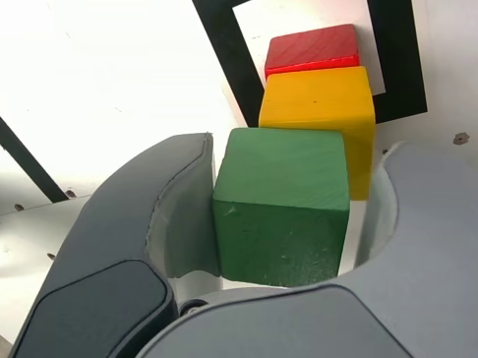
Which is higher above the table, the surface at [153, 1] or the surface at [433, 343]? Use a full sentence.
The one that's higher is the surface at [433, 343].
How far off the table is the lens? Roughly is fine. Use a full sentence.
The camera is 8 inches above the table.
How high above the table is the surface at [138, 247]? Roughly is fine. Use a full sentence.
Relative to the table, the height of the surface at [138, 247] is 6 inches.
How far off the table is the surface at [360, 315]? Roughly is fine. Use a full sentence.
Measured up from the table, the surface at [360, 315] is at 7 inches.
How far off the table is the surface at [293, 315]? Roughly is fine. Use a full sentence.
The surface at [293, 315] is 7 inches above the table.
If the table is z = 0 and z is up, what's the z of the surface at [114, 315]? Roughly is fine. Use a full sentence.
The surface at [114, 315] is 7 inches above the table.
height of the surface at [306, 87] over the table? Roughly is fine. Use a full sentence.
The surface at [306, 87] is 2 inches above the table.
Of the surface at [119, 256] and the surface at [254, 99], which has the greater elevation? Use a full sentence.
The one that's higher is the surface at [119, 256].
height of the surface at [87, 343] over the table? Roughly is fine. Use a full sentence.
The surface at [87, 343] is 7 inches above the table.
